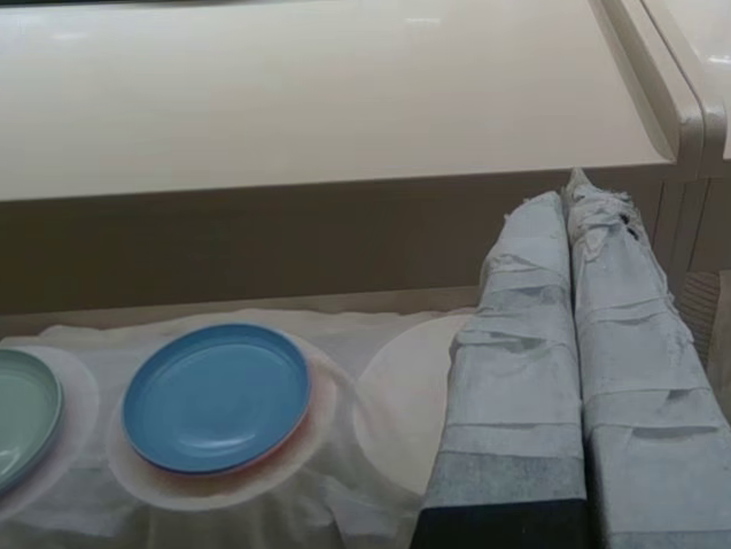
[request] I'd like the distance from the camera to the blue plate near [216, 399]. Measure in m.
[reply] around 0.87 m
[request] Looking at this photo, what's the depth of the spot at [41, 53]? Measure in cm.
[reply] around 60 cm
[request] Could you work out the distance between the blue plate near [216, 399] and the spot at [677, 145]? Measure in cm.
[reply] around 61 cm
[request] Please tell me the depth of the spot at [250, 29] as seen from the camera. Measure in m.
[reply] around 0.60 m
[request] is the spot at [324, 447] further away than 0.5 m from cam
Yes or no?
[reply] yes
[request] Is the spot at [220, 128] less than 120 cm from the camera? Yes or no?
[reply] yes
